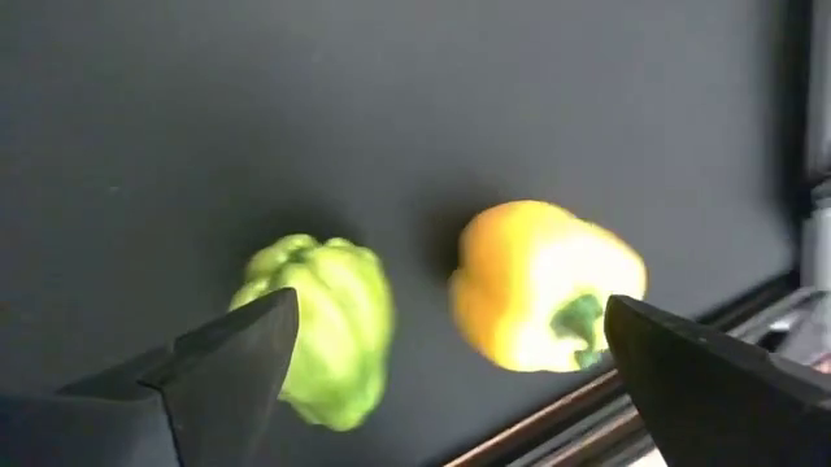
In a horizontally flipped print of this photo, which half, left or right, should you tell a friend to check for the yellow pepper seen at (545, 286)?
Left

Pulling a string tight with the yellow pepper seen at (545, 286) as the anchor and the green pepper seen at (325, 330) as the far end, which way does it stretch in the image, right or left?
Left

